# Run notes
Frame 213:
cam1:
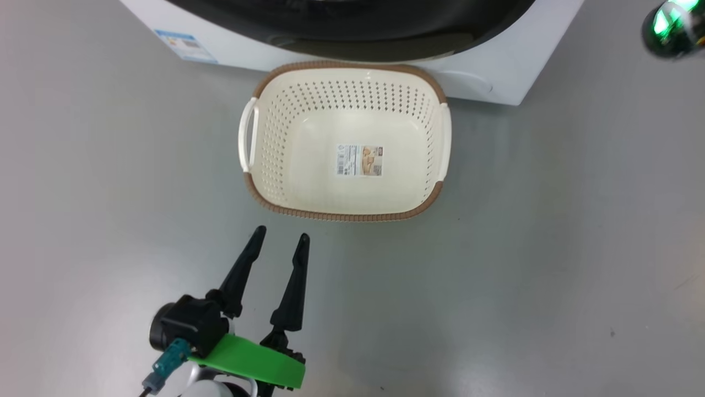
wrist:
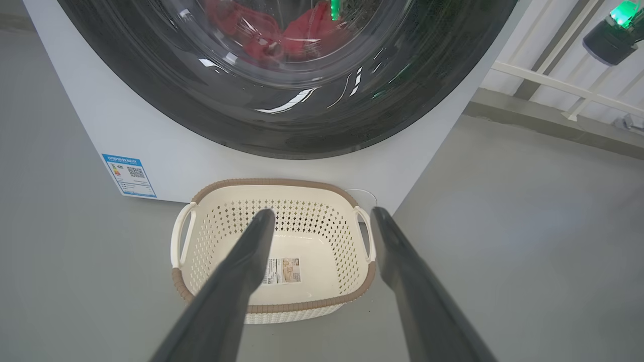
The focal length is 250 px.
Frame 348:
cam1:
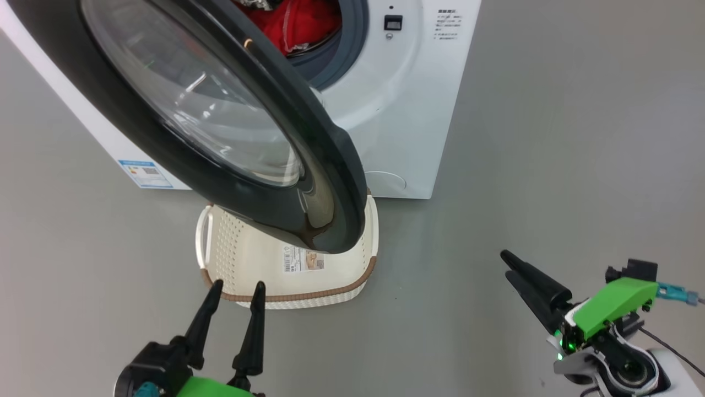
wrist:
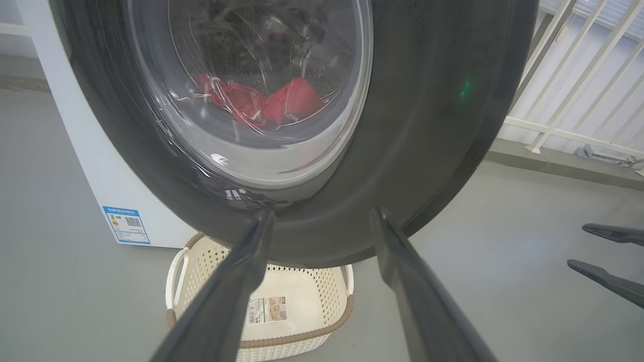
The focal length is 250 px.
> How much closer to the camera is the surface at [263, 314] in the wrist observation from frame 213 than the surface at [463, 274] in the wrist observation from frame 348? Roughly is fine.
344 mm
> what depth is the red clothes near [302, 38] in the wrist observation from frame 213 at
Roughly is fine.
358 mm
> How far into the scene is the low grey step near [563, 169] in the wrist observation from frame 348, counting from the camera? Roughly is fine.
1264 mm
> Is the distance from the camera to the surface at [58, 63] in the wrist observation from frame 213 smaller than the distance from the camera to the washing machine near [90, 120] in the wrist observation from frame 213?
yes
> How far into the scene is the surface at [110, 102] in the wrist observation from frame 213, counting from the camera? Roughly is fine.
341 mm
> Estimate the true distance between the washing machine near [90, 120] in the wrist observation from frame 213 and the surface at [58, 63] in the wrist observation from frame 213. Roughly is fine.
89 mm
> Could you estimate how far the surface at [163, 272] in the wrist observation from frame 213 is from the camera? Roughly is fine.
420 mm
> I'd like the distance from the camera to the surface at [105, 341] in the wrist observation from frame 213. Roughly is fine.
336 mm
